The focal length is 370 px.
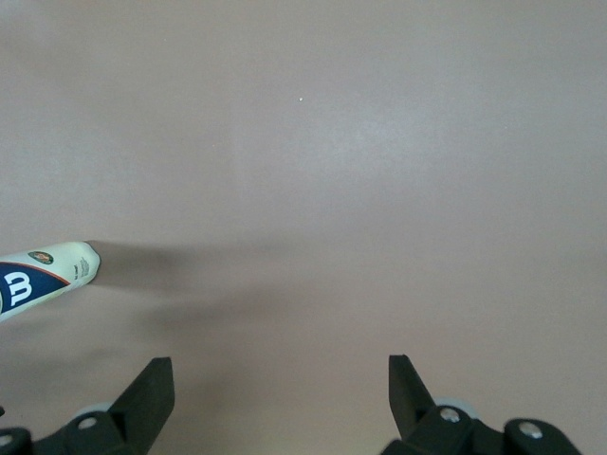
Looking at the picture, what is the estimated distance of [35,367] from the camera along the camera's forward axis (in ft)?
2.022

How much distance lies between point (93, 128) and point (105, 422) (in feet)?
1.922

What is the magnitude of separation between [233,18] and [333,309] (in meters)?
0.482

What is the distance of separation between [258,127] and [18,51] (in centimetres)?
38.6

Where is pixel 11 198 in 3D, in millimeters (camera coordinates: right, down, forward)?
(-474, -49, 586)

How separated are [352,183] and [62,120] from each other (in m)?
0.468

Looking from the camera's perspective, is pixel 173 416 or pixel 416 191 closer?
pixel 416 191

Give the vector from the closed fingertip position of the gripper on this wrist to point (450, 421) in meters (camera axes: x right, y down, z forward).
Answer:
(0.051, -0.006, -0.063)

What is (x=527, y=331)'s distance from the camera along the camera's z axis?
60.8 cm

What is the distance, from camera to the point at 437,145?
575mm

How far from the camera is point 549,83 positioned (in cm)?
56.3

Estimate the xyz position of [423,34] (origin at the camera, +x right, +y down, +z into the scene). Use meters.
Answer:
(0.180, -0.297, 0.556)

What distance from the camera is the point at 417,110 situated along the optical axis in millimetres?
569

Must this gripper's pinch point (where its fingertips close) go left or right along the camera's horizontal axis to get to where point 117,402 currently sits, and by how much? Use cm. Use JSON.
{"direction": "left", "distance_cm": 4.9}

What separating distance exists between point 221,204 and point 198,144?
100 millimetres

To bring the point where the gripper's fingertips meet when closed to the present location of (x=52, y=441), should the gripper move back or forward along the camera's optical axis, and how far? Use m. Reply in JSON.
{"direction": "back", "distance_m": 0.060}

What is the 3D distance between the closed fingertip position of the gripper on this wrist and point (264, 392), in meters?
0.511

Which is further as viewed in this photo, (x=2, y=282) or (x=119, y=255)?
(x=119, y=255)

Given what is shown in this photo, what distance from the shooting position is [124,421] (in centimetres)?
11.4

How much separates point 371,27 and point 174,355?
614mm

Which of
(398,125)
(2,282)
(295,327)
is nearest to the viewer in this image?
(2,282)

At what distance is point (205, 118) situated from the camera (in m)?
0.572

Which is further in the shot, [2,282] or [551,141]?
[551,141]

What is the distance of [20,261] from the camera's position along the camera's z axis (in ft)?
1.463

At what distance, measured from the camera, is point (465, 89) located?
1.853 ft

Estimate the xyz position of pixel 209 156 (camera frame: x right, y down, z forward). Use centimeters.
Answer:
(-15.2, -11.4, 57.9)

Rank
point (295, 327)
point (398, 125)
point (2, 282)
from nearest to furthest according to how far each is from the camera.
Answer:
point (2, 282), point (398, 125), point (295, 327)
